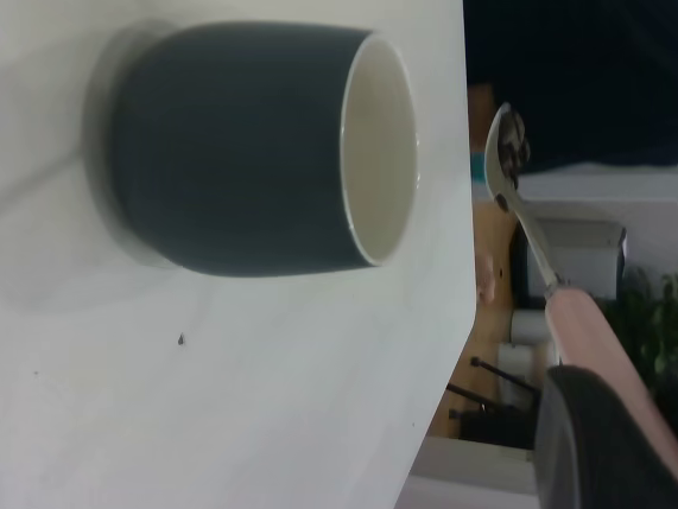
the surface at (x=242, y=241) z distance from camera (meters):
0.246
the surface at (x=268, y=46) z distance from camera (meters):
0.228
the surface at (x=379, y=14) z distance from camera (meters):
0.511
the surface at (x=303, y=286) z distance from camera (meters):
0.410
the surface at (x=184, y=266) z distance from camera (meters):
0.268
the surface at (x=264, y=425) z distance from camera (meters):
0.372
